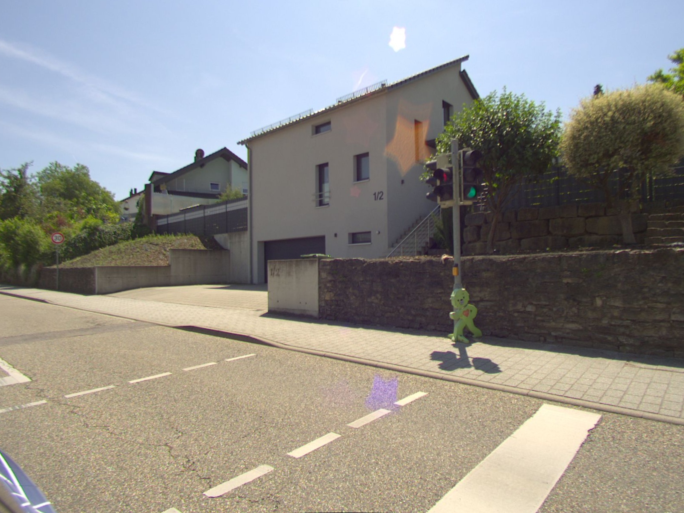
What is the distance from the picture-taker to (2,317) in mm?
12791

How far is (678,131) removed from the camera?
24.9ft

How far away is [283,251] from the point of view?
21.1m

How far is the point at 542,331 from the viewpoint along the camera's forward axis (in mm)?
6487

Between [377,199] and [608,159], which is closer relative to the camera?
[608,159]

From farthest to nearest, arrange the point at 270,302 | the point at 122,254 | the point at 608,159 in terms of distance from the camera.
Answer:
1. the point at 122,254
2. the point at 270,302
3. the point at 608,159

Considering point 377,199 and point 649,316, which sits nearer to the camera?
point 649,316

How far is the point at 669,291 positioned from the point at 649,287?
222mm

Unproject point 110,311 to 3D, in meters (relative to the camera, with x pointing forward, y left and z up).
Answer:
(13.36, 7.21, -1.65)

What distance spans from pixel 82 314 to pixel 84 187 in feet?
153

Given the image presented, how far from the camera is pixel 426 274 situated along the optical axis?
7.93m

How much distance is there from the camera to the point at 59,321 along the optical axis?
1150 centimetres

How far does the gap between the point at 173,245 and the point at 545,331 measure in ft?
70.7

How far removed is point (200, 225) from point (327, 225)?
453 inches

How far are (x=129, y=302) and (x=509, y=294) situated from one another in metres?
13.7

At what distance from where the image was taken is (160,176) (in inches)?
1729

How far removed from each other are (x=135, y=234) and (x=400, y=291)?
1049 inches

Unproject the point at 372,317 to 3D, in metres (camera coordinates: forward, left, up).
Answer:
(8.56, -0.61, -1.19)

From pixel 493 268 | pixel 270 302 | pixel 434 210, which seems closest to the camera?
pixel 493 268

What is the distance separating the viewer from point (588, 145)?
8076 mm

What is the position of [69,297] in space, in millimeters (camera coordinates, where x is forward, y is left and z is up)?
(18933, 12001, -1754)

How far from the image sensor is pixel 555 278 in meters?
6.42

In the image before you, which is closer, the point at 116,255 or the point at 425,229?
the point at 425,229
